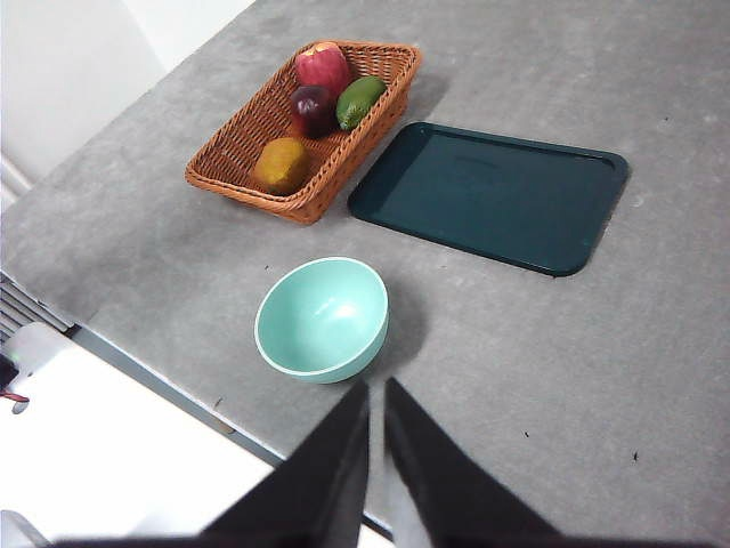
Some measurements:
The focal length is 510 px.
[INFO] the green fruit at x=362, y=102 maximum length: 7.5 cm
[INFO] estimated depth of the red fruit at x=322, y=67: 66.1 cm
[INFO] depth of the dark red-purple fruit at x=309, y=111: 63.1 cm
